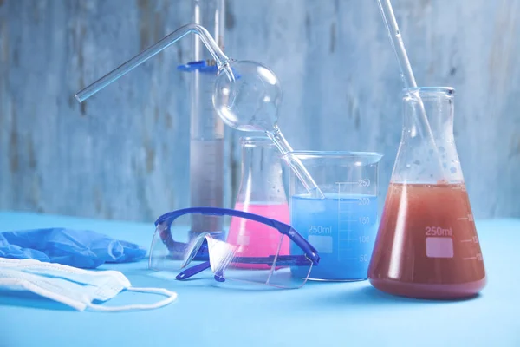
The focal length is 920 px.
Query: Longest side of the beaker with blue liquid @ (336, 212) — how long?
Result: Around 9.4 cm long.
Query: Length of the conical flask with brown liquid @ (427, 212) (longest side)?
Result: Best guess, 14.2 cm.
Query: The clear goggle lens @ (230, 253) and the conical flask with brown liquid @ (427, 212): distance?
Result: About 15.8 cm.
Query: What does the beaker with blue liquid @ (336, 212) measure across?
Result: Roughly 6.3 cm.
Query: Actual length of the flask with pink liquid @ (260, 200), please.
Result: I'd guess 10.3 cm.
